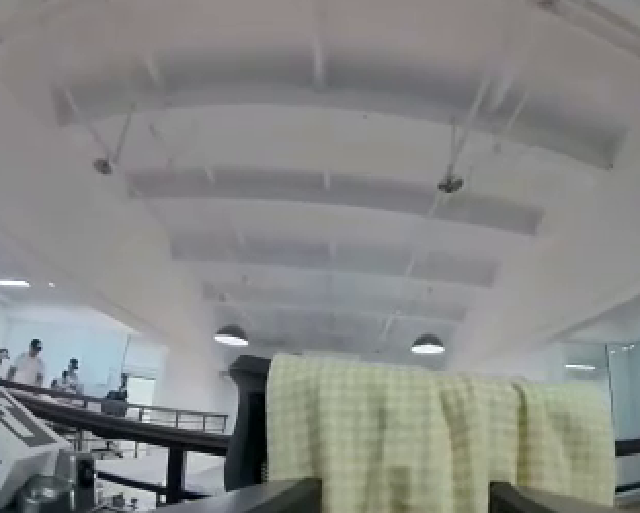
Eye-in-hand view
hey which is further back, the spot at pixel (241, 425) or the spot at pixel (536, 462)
spot at pixel (241, 425)
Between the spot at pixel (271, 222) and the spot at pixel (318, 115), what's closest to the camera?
spot at pixel (318, 115)
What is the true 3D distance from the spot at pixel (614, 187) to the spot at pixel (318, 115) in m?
2.9
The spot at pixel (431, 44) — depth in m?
2.1
